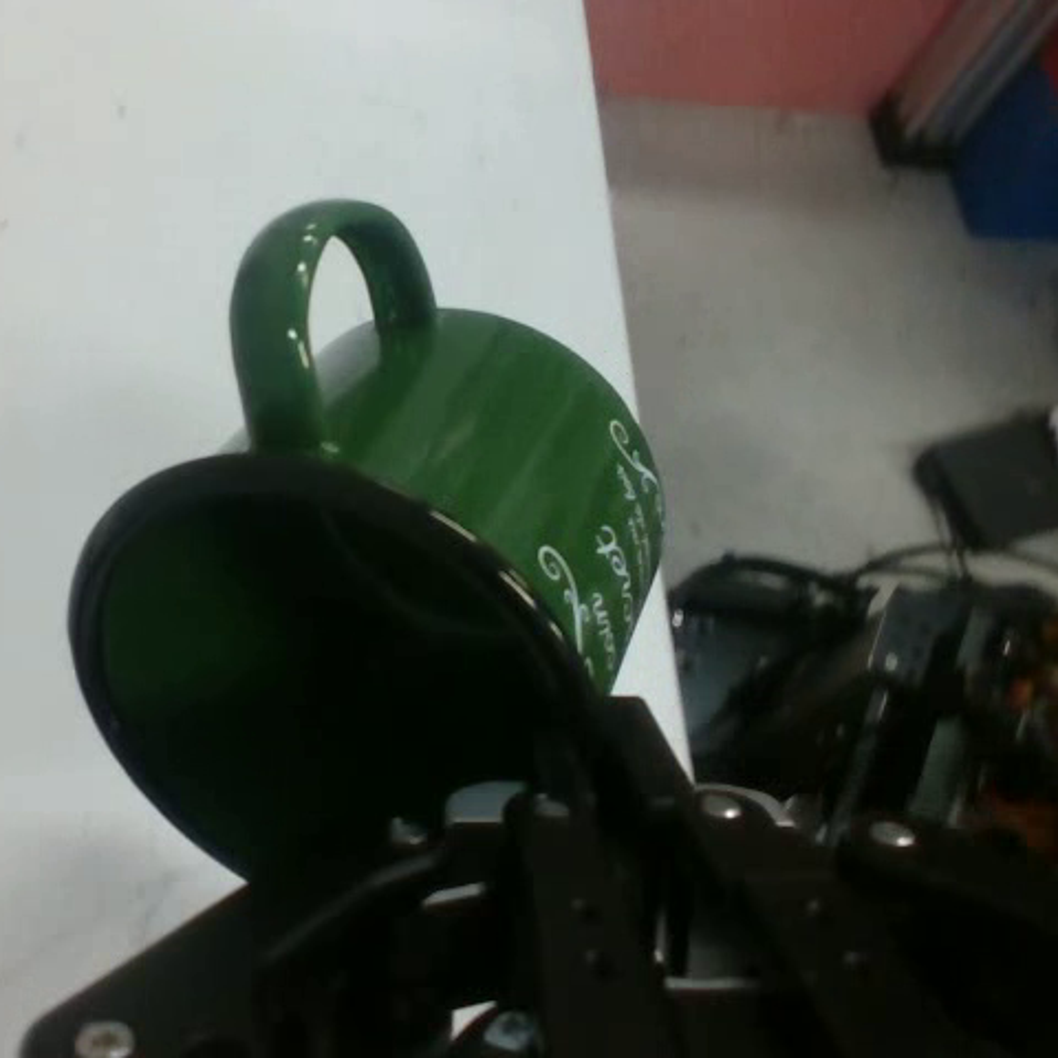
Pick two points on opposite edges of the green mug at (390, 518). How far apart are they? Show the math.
Real span ≈ 9.7 cm
Endpoints: (166, 814), (533, 331)
Span in the image = sqrt((533 - 166)^2 + (814 - 331)^2) = 607 px
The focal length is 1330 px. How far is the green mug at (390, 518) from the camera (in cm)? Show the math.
Distance = focal length * real span / span in the image = 1330 * 9.7 / 607 = 21.3 cm
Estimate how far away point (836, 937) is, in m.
0.111
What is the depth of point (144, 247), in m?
0.437
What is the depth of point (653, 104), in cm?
137.7
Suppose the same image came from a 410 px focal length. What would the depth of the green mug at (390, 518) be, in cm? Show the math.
Distance = focal length * real span / span in the image = 410 * 9.7 / 607 = 6.6 cm
